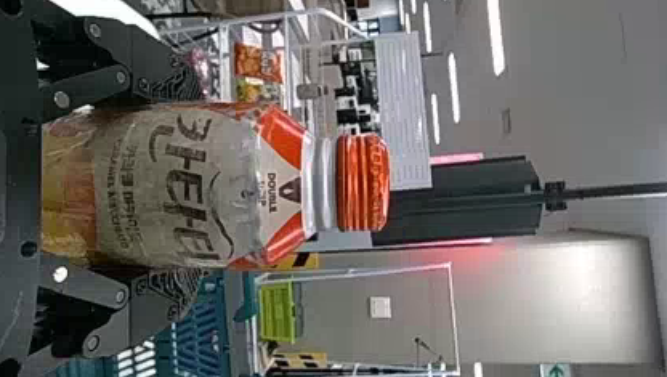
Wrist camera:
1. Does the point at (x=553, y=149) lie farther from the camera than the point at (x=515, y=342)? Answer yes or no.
yes
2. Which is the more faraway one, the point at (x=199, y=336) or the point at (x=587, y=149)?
the point at (x=587, y=149)
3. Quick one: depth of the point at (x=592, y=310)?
1.99 m
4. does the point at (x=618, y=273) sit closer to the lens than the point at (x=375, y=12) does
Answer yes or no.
yes
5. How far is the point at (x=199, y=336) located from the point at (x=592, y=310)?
2.30 m
